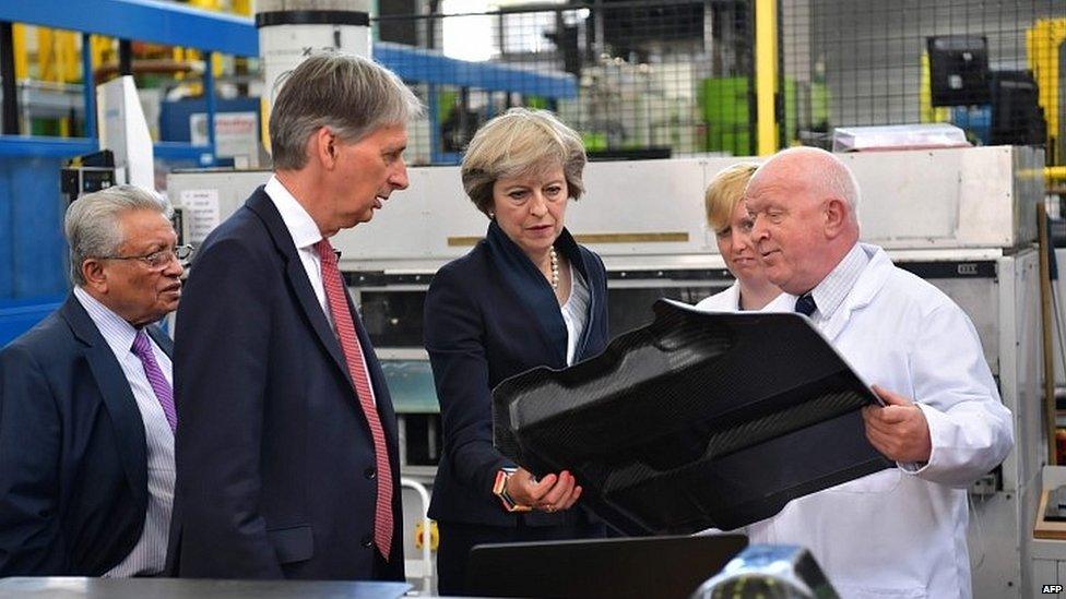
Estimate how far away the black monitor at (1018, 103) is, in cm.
661.7
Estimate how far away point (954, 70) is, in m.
6.758
